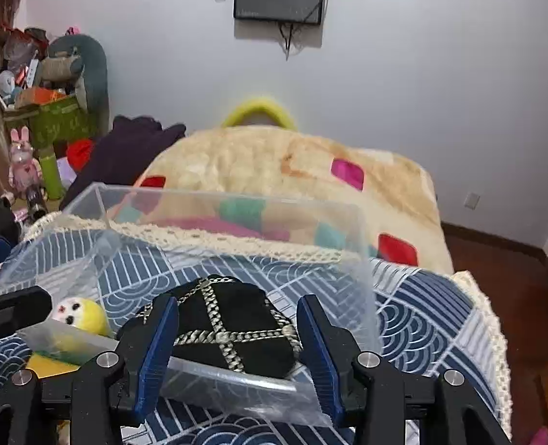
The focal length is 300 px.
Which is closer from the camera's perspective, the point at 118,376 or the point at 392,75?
the point at 118,376

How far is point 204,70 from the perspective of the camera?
1.358m

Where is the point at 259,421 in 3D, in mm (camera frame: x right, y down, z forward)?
(-5, 129, 164)

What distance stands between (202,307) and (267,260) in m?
0.112

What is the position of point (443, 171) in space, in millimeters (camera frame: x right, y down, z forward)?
(946, -282, 1455)

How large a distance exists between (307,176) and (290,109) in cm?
91.0

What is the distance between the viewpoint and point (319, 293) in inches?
10.22

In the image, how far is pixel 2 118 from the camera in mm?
1061

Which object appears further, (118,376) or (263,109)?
(263,109)

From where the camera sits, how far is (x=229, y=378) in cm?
12.7

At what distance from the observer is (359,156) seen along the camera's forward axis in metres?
0.753

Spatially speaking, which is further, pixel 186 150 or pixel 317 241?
pixel 186 150

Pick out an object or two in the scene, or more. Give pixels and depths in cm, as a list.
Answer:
- ball (80, 316): 17.6 cm
- box (360, 258): 20.3 cm
- black pouch (228, 326): 18.3 cm

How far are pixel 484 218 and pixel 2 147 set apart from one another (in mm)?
2869

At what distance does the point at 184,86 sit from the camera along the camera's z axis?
1.415 metres

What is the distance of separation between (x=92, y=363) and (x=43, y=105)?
155.7 cm

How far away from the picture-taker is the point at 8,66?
3.580 ft

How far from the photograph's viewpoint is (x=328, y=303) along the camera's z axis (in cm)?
25.0
